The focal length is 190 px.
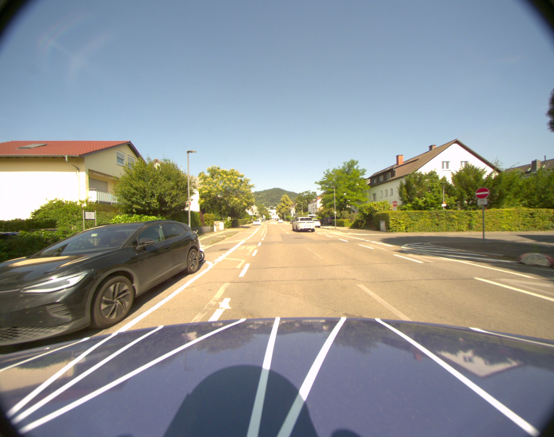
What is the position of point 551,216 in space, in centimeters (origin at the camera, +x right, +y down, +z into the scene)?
(2462, -41, 1755)

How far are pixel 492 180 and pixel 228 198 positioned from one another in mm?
31014

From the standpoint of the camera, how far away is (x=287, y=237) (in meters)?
17.6

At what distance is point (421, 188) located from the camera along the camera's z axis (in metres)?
19.1

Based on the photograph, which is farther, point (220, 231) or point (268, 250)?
point (220, 231)

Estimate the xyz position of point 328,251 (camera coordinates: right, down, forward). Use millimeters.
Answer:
(2526, 1557, 9816)

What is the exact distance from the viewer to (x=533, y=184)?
64.5 feet

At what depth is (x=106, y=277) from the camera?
2913 millimetres

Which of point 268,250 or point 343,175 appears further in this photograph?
point 343,175

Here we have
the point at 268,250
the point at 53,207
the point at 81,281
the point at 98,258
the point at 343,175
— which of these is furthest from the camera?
the point at 343,175

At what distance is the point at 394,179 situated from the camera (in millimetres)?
26379

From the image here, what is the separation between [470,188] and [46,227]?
34.1m

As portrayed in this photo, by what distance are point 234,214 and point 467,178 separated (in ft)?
101

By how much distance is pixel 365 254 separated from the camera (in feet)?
28.6

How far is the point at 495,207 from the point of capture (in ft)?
59.7

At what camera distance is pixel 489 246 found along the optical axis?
10697 millimetres

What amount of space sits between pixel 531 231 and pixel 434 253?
1813 cm

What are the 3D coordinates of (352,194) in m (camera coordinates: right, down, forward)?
(11.68, -4.08, 30.31)

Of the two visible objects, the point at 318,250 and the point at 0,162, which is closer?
the point at 318,250

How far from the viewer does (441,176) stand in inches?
923

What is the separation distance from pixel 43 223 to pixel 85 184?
4.18m

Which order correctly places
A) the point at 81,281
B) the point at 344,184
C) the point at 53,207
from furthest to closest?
the point at 344,184
the point at 53,207
the point at 81,281

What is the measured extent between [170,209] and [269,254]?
28.4 feet
